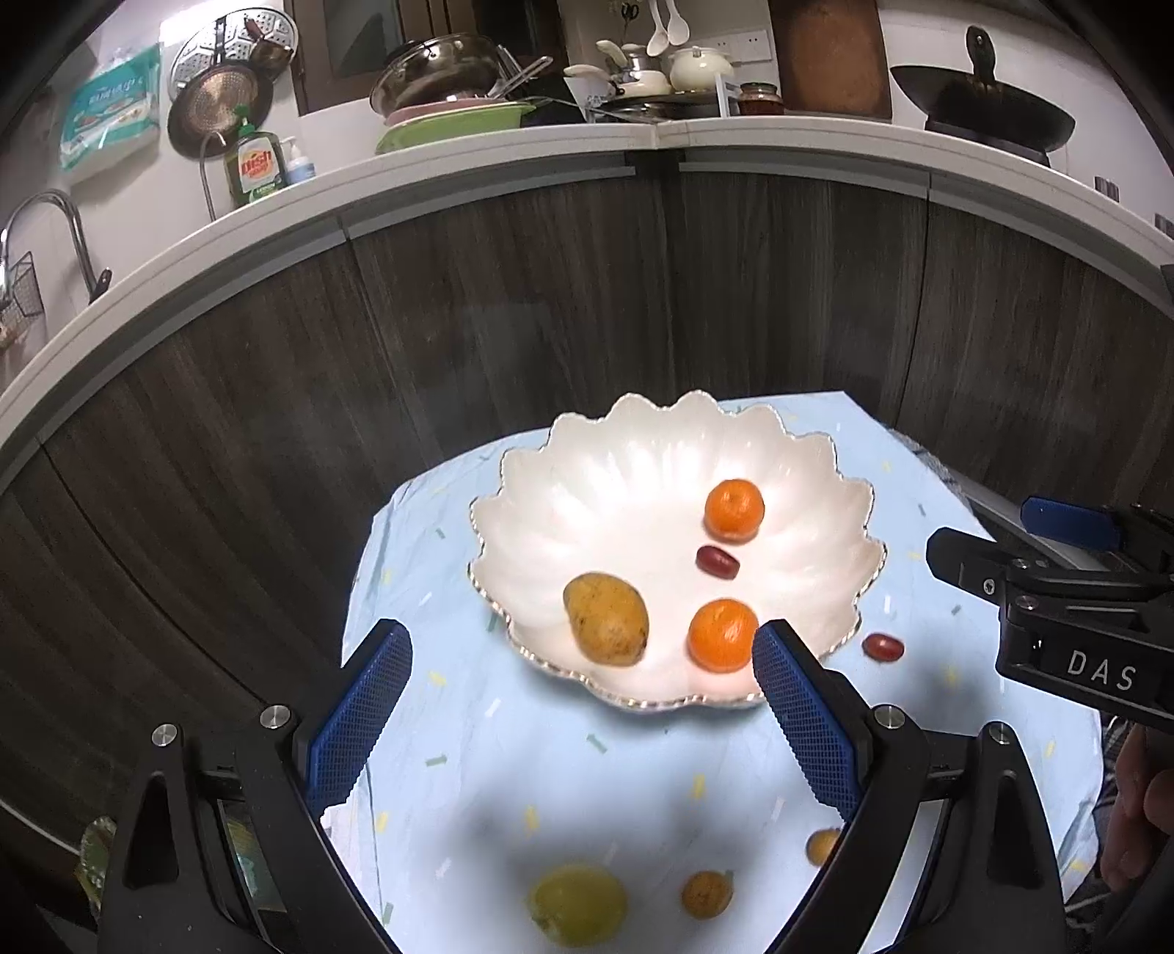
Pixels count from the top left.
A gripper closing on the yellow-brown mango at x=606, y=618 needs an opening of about 4.7 centimetres.
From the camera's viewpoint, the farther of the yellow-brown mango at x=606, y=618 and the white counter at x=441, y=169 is the white counter.
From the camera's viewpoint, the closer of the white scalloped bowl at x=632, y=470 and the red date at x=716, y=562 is the red date.
